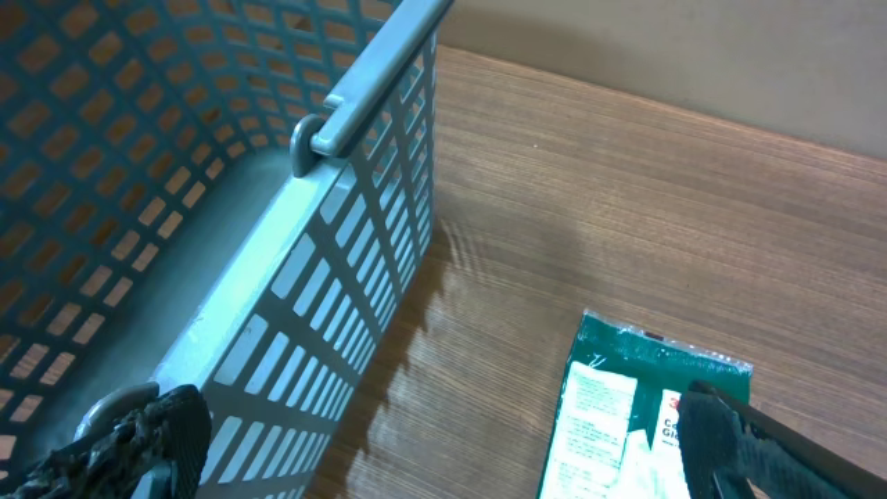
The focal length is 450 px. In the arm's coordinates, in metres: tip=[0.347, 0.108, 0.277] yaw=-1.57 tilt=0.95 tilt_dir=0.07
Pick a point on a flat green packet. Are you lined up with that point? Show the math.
Flat green packet: at (631, 416)
Where the gripper would land, going straight down: (478, 469)
Error right in the picture ~ 0.117 m
Error up in the picture ~ 0.037 m
Picture right, in the arm's axes = (cos(yaw), sin(yaw)) = (cos(-1.57), sin(-1.57)) = (0.001, -1.000)
Picture up, in the arm's axes = (-sin(yaw), cos(yaw)) = (1.000, 0.001)
Move = error right * picture right + error up * picture up = 0.117 * (0.001, -1.000) + 0.037 * (1.000, 0.001) = (0.037, -0.117) m
New position = tip + move = (0.347, 0.108) + (0.037, -0.117) = (0.384, -0.009) m
Distance to move = sqrt(0.037**2 + (-0.117)**2) = 0.123 m
Lined up (within 0.02 m)? 0.123 >= 0.02, so no
